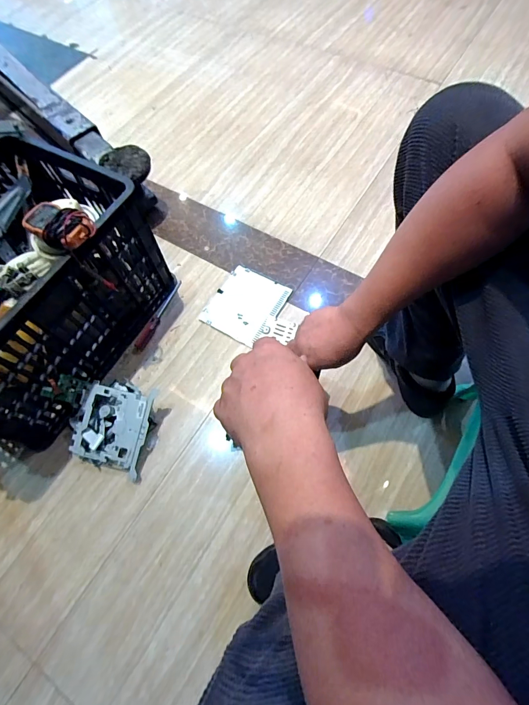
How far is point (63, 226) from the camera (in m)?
0.524
